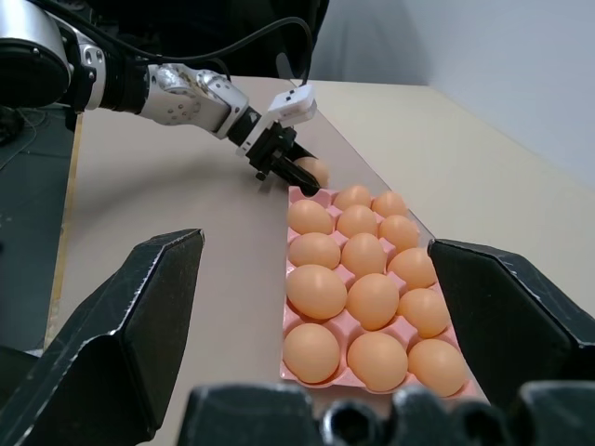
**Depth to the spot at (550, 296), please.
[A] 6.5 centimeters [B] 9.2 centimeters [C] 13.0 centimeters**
[A]

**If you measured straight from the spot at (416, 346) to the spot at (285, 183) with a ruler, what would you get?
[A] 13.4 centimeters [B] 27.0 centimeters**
[B]

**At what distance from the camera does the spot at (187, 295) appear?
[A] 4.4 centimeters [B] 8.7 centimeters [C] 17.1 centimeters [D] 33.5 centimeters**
[B]

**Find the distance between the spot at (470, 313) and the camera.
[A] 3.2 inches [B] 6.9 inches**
[A]

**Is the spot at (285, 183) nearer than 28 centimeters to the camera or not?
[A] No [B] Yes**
[A]

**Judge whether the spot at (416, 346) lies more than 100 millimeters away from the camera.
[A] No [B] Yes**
[B]

